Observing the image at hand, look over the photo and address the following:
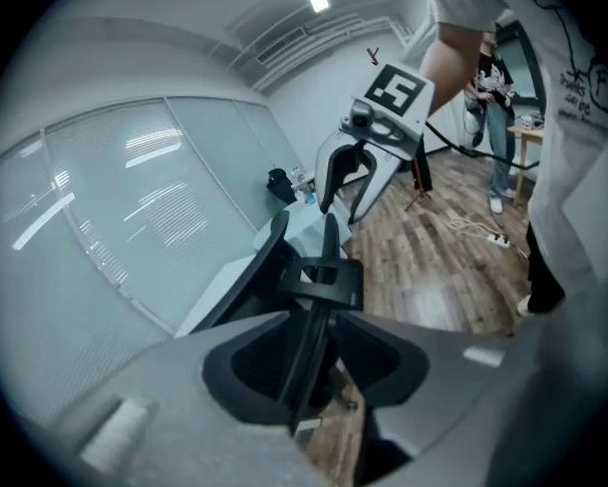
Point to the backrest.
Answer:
(306, 353)

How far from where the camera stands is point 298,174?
7.133 feet

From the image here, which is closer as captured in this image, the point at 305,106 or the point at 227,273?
the point at 227,273

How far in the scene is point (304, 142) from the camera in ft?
9.315

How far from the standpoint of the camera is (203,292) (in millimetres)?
916

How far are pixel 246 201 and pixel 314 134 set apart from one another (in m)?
2.322

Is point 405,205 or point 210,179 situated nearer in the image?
point 210,179

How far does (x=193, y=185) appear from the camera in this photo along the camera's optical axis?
3.383 ft

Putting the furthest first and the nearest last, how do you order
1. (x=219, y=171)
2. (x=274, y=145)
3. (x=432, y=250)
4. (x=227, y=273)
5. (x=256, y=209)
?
(x=274, y=145)
(x=256, y=209)
(x=219, y=171)
(x=432, y=250)
(x=227, y=273)

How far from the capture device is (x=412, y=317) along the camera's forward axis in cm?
83.8

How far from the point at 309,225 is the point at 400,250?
98.3cm

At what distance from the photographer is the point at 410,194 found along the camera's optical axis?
1.859 m

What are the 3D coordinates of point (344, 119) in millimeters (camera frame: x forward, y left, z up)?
(154, -51, 155)

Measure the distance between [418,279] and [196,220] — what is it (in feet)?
5.871

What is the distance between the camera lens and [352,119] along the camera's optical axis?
14.3cm

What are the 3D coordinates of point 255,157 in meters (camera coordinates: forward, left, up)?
(1.818, 0.658, 1.164)

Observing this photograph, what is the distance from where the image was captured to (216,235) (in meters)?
1.138

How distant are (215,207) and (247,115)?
179.9cm
